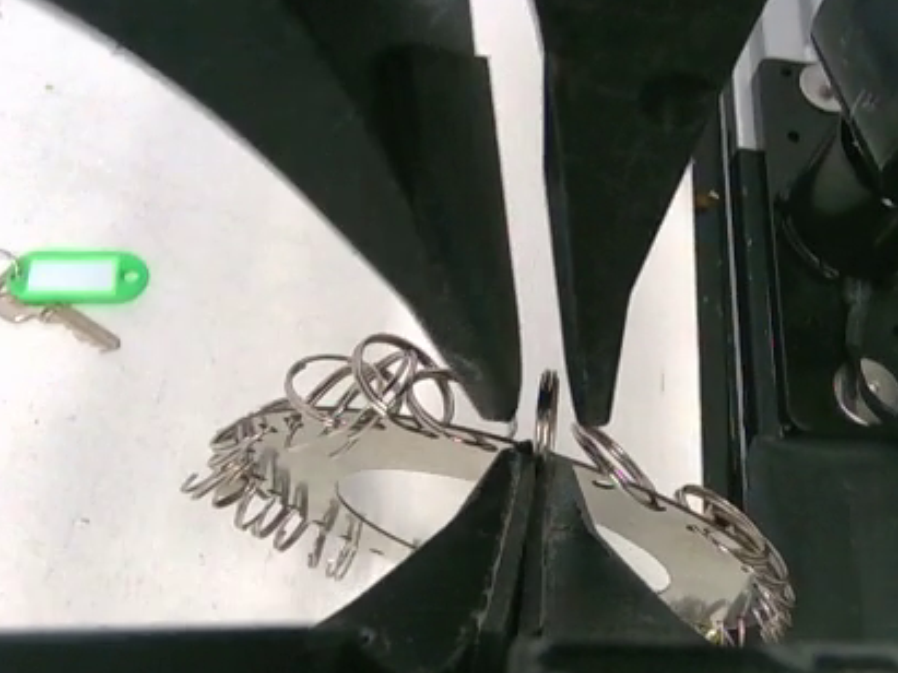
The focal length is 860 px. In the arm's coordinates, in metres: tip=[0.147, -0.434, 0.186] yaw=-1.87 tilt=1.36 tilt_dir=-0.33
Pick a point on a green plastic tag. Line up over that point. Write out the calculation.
Green plastic tag: pixel (53, 276)
Going straight down, the gripper lands at: (537, 473)
Error right in the image ~ -0.168 m
Error up in the image ~ 0.124 m
Image right, in the arm's axes = (cos(yaw), sin(yaw)) = (cos(-1.87), sin(-1.87)) = (-0.295, -0.956)
Image up, in the arm's axes = (-sin(yaw), cos(yaw)) = (0.956, -0.295)
Move = error right * image right + error up * image up = -0.168 * (-0.295, -0.956) + 0.124 * (0.956, -0.295) = (0.168, 0.124) m
Goal = tip + move = (0.147, -0.434) + (0.168, 0.124) = (0.315, -0.310) m
Distance to move = sqrt(0.168**2 + 0.124**2) = 0.209 m
Already lined up (within 0.02 m)? 0.209 >= 0.02, so no
